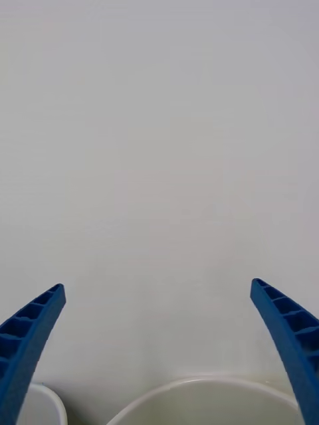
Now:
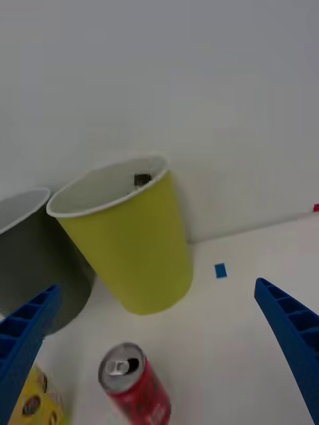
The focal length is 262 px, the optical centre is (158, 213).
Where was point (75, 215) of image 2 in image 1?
out of view
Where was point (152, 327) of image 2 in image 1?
out of view
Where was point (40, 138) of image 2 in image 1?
[79, 337]
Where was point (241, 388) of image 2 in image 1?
out of view
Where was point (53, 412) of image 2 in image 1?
out of view
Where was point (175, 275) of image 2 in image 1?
out of view
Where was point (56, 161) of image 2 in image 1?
[99, 380]
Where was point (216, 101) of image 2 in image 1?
out of view
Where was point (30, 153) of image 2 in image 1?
[55, 356]
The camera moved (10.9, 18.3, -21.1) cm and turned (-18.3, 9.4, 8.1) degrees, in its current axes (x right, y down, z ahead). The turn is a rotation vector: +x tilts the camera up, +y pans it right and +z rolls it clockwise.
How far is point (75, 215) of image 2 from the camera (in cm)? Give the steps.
In image 1: out of view, so can't triangulate
Depth by eye: about 33.0 cm
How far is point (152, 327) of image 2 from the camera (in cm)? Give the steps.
In image 1: out of view, so can't triangulate
Depth by eye: about 41.3 cm
